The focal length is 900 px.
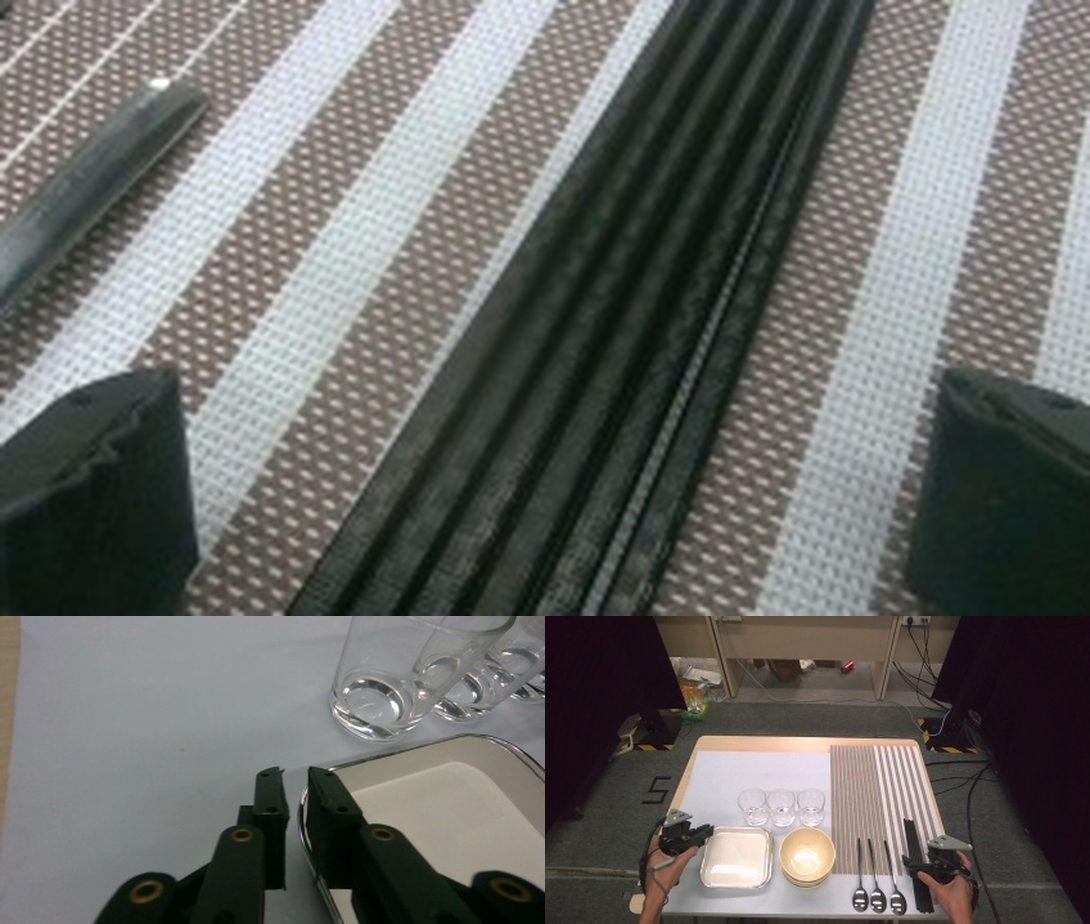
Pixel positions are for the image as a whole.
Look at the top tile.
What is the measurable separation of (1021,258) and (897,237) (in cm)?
1.6

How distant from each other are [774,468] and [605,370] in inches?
0.90

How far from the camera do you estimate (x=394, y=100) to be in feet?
0.438

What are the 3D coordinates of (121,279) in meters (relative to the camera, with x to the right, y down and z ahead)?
(-0.056, -0.004, 0.115)

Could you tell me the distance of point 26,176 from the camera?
0.123 meters

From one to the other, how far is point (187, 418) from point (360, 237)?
0.033 meters

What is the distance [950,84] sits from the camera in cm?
14.2

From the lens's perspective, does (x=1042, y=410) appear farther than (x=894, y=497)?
No

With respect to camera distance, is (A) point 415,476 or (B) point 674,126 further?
(B) point 674,126

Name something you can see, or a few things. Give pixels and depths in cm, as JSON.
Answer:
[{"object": "chopsticks", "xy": [671, 229], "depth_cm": 12.0}]

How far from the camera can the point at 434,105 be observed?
0.439 feet

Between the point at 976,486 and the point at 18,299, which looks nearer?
the point at 976,486

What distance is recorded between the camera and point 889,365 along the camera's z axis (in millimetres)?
116

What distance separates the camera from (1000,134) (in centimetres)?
13.8

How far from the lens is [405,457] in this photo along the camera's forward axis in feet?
0.331

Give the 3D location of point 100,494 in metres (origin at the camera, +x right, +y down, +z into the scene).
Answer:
(-0.035, 0.015, 0.068)

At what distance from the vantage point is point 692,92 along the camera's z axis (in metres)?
0.134
